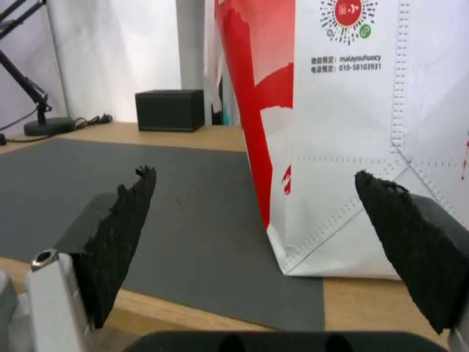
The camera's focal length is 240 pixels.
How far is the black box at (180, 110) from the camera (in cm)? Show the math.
Physical size ≈ 22.7 cm
Edge pixels: (137, 111), (204, 110)
Apparent size = sqrt((204 - 137)^2 + (111 - 110)^2) = 67 px
Distance = focal length * physical size / apparent size = 240 * 22.7 / 67 = 81.3 cm
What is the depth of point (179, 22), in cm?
85.2
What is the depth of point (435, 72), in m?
0.20
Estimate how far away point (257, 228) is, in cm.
34.9
